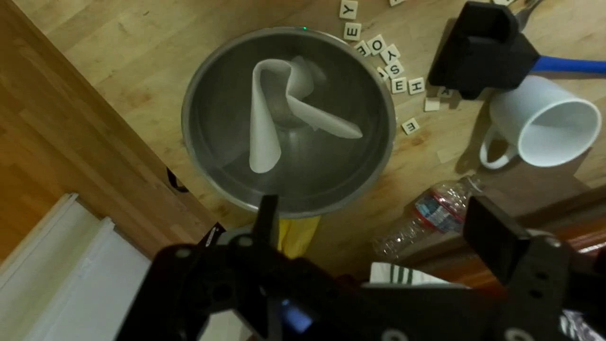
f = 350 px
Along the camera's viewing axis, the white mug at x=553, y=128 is forty-one centimetres out.
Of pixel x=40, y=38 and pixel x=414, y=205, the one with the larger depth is pixel x=40, y=38.
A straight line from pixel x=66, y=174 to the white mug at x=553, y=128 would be two hundred two centimetres long.
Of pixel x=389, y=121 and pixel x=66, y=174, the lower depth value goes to pixel x=389, y=121.
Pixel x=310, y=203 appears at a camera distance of forty-two centimetres.
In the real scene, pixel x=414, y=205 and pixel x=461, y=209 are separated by six centimetres, point to point.
